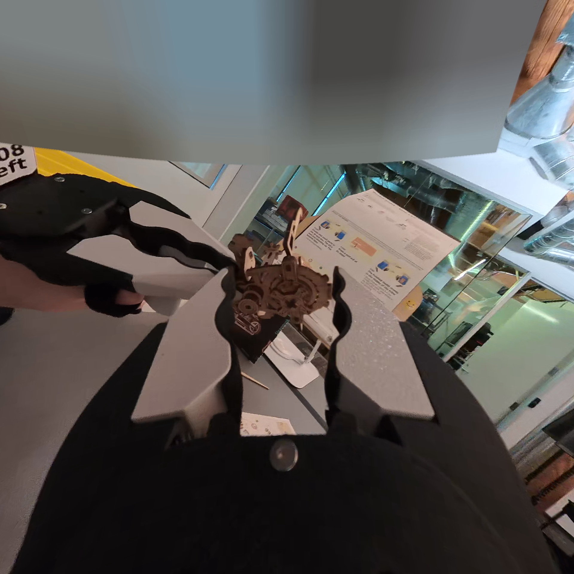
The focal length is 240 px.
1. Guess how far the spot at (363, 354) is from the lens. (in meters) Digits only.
0.08
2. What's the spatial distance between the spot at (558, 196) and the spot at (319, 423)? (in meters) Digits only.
3.03
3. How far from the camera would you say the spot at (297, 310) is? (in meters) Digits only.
0.16
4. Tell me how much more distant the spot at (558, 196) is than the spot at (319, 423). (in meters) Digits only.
1.63
